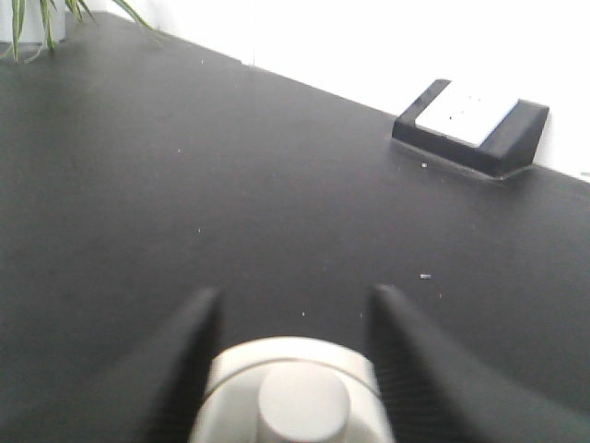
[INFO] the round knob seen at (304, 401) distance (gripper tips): 20 mm
